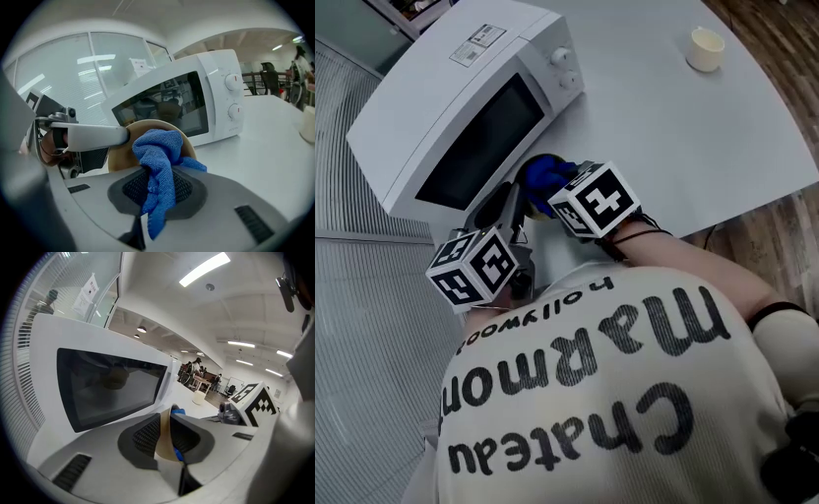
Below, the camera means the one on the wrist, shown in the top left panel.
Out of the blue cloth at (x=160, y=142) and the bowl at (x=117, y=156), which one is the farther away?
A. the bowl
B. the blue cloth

A

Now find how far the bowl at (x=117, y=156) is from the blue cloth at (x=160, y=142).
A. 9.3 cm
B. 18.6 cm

A

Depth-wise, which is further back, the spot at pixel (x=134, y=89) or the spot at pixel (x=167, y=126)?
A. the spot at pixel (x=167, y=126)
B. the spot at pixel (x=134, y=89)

B

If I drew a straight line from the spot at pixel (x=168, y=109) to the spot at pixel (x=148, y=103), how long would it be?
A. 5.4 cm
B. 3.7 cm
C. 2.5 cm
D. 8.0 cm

A

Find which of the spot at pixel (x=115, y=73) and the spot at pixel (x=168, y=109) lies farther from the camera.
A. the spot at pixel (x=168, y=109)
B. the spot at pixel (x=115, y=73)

B

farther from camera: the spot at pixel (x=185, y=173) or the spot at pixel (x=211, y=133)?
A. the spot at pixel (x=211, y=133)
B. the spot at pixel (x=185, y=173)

A

